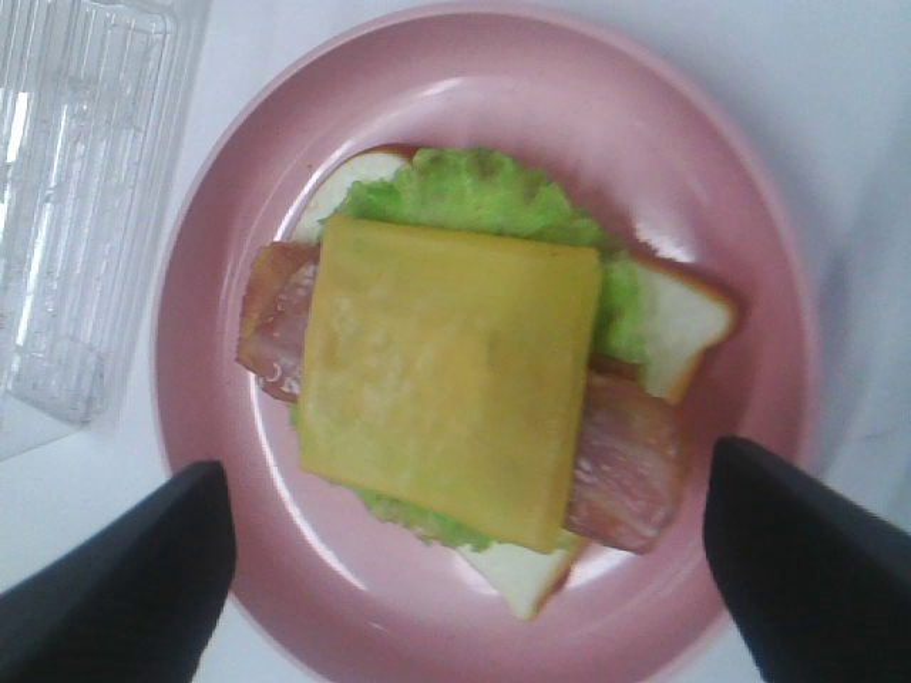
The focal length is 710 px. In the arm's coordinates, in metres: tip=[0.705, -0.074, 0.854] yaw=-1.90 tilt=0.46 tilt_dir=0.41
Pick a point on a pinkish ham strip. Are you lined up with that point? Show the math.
Pinkish ham strip: pixel (631, 463)
Where the gripper would land: (537, 425)
Offset right in the image ~ 0.026 m
Offset up in the image ~ -0.007 m
Image right, in the arm's axes = (cos(yaw), sin(yaw)) = (cos(-1.90), sin(-1.90)) = (-0.323, -0.946)
Image up, in the arm's axes = (-sin(yaw), cos(yaw)) = (0.946, -0.323)
Move = offset right * image right + offset up * image up = 0.026 * (-0.323, -0.946) + (-0.007) * (0.946, -0.323) = (-0.015, -0.022) m
Target = tip + move = (0.705, -0.074) + (-0.015, -0.022) = (0.690, -0.096) m
Length of the move = sqrt((-0.015)**2 + (-0.022)**2) = 0.027 m
Lined up (within 0.02 m)? 0.027 >= 0.02, so no
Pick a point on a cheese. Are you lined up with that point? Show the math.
Cheese: pixel (447, 345)
Where the gripper would land: (537, 425)
Offset right in the image ~ -0.025 m
Offset up in the image ~ 0.021 m
Image right, in the arm's axes = (cos(yaw), sin(yaw)) = (cos(-1.90), sin(-1.90)) = (-0.323, -0.946)
Image up, in the arm's axes = (-sin(yaw), cos(yaw)) = (0.946, -0.323)
Move = offset right * image right + offset up * image up = -0.025 * (-0.323, -0.946) + 0.021 * (0.946, -0.323) = (0.028, 0.017) m
Target = tip + move = (0.705, -0.074) + (0.028, 0.017) = (0.733, -0.057) m
Length of the move = sqrt(0.028**2 + 0.017**2) = 0.033 m
Lined up (within 0.02 m)? 0.033 >= 0.02, so no
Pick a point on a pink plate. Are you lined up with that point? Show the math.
Pink plate: pixel (365, 604)
Where the gripper would land: (537, 425)
Offset right in the image ~ -0.063 m
Offset up in the image ~ -0.069 m
Image right, in the arm's axes = (cos(yaw), sin(yaw)) = (cos(-1.90), sin(-1.90)) = (-0.323, -0.946)
Image up, in the arm's axes = (-sin(yaw), cos(yaw)) = (0.946, -0.323)
Move = offset right * image right + offset up * image up = -0.063 * (-0.323, -0.946) + (-0.069) * (0.946, -0.323) = (-0.045, 0.082) m
Target = tip + move = (0.705, -0.074) + (-0.045, 0.082) = (0.660, 0.008) m
Length of the move = sqrt((-0.045)**2 + 0.082**2) = 0.094 m
Lined up (within 0.02 m)? 0.094 >= 0.02, so no
